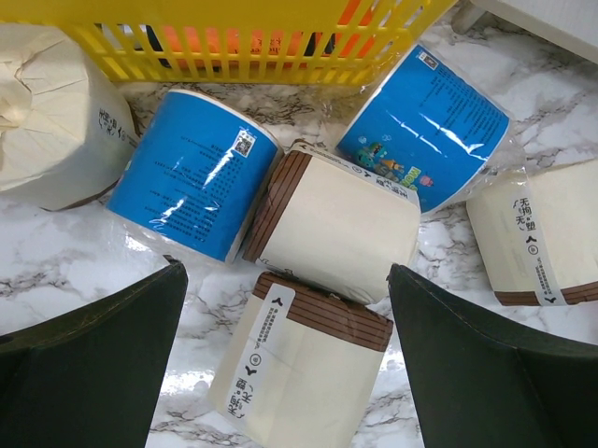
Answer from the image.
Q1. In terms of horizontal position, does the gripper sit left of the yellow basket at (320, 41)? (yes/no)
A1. Yes

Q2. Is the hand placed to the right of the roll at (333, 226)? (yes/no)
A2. No

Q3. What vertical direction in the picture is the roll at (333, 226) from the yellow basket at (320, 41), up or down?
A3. down

